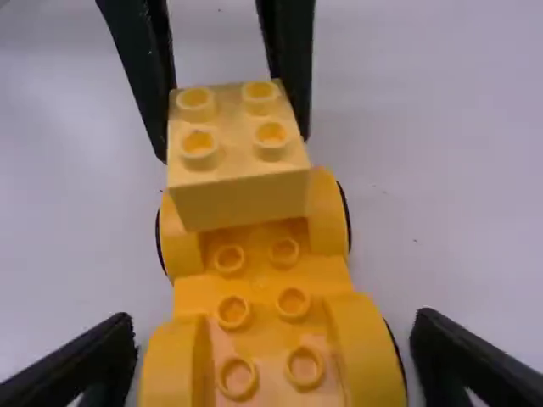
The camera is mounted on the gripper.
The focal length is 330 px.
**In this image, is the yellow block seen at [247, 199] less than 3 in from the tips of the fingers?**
yes

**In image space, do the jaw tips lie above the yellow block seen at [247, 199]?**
no

